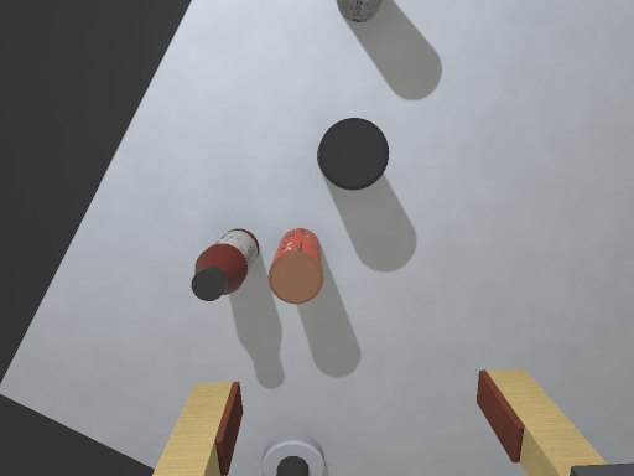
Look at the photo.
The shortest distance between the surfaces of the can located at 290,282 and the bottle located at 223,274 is 2.6 centimeters.
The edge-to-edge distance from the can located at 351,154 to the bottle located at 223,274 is 11.8 centimeters.
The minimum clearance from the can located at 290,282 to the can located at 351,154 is 6.8 centimeters.
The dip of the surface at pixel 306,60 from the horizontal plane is 0 deg.
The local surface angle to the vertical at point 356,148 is 90 deg.
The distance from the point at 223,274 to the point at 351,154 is 16.1 centimeters.
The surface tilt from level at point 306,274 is 0 deg.
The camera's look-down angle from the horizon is 78 deg.
